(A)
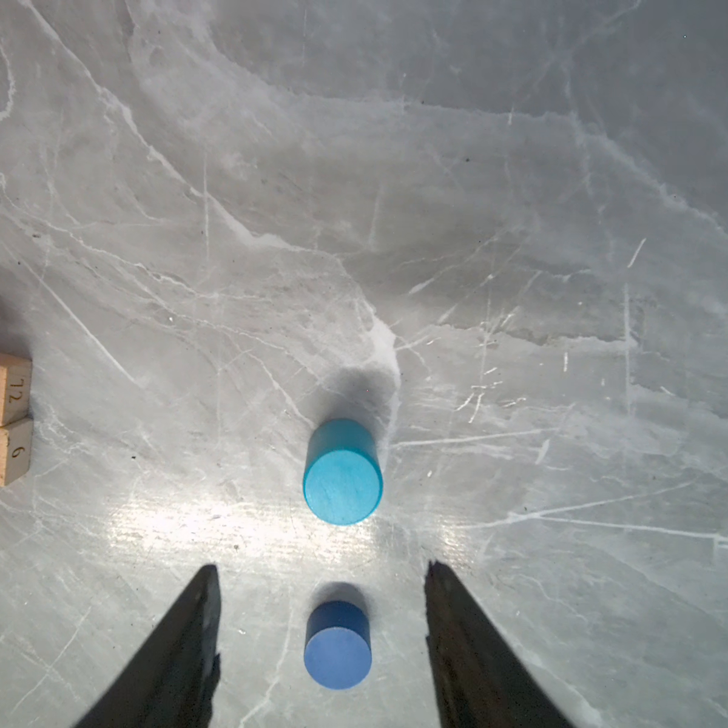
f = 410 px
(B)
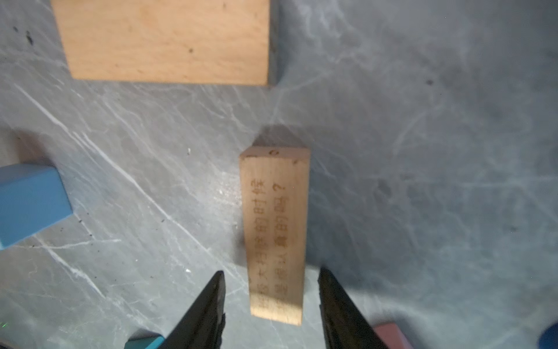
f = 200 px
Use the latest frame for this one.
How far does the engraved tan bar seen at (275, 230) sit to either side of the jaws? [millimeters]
2 mm right.
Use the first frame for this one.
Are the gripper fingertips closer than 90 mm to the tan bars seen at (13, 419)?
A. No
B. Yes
A. No
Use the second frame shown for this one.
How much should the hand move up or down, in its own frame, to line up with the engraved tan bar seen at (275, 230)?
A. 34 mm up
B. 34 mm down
A. 34 mm up
